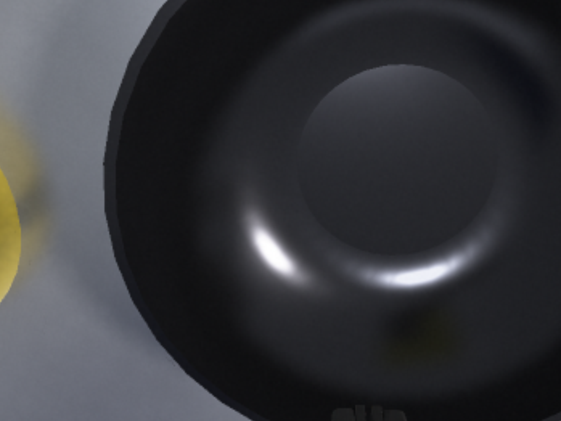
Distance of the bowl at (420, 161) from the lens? About 20.6 centimetres.
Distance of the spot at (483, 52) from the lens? About 19.2 centimetres.
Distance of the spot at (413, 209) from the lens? About 21.2 centimetres.
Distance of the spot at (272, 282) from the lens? About 21.7 centimetres.
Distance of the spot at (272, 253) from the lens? About 21.7 centimetres.
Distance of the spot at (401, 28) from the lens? About 19.1 centimetres.
